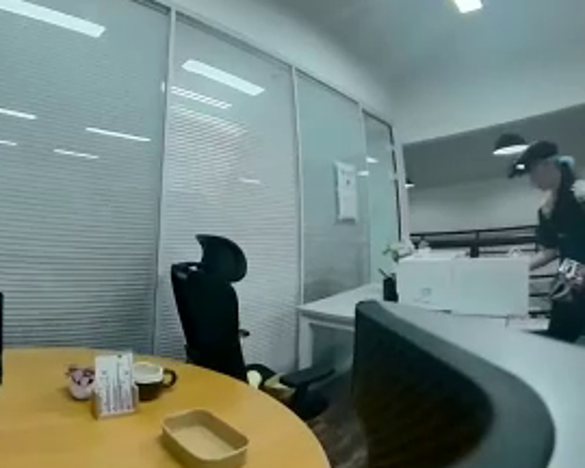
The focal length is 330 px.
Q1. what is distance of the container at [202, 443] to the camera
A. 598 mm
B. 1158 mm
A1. A. 598 mm

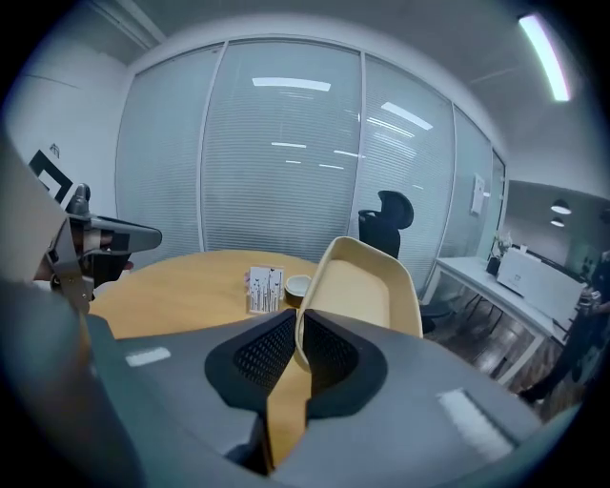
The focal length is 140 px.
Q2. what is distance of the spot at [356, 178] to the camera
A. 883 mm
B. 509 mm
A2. A. 883 mm

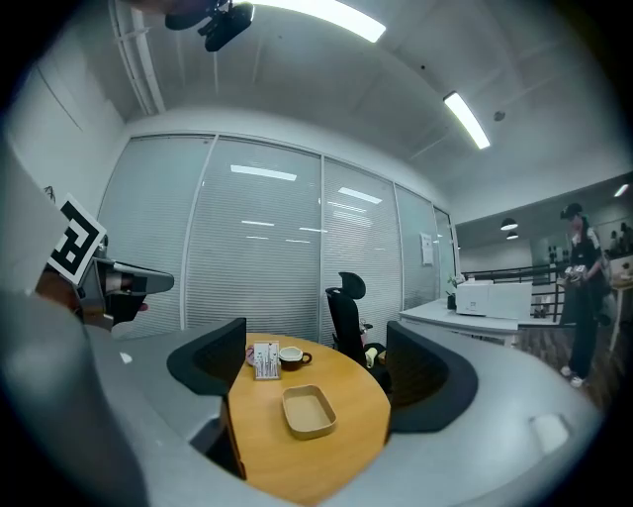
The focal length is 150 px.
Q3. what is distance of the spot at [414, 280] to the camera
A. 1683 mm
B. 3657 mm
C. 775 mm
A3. A. 1683 mm

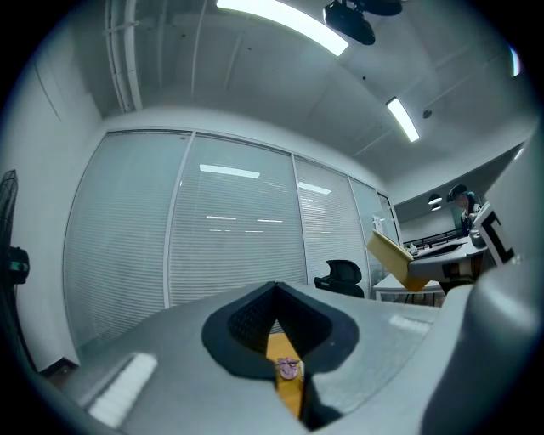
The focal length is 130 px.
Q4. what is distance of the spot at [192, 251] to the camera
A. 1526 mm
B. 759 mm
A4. B. 759 mm

